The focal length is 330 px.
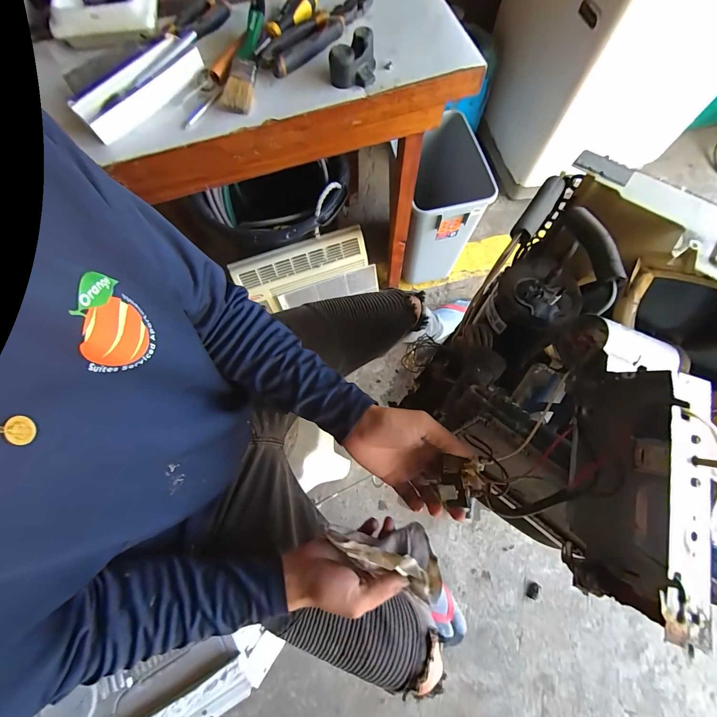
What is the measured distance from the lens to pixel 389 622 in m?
0.448

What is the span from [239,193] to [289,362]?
948mm

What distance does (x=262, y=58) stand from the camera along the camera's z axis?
471 mm

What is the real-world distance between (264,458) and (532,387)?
0.424 metres

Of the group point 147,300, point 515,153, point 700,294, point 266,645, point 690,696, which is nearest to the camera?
point 147,300

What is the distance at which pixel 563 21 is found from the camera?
906 millimetres

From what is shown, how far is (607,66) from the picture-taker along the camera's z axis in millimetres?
937

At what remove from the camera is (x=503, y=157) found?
1308 millimetres

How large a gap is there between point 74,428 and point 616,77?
1.495 meters

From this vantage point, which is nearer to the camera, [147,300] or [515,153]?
[147,300]

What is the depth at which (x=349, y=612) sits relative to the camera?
1.211 feet

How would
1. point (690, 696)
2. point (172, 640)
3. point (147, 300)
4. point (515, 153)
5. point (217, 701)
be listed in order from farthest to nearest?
point (515, 153) → point (690, 696) → point (217, 701) → point (172, 640) → point (147, 300)

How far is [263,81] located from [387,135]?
212 millimetres

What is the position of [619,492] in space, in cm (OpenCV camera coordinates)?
(23.8, 12.2, 30.1)

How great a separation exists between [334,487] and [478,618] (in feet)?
1.714

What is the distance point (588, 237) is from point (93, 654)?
677 mm

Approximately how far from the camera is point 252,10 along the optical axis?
0.482m

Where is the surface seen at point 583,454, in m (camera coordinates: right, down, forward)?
(0.225, 0.095, 0.328)

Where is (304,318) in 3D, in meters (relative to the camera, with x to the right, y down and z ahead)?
(-0.101, -0.075, 0.616)

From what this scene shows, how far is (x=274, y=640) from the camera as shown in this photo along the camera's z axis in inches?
30.66

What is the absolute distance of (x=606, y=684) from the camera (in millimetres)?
849

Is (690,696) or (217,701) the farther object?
(690,696)

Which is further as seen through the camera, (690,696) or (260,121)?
(690,696)
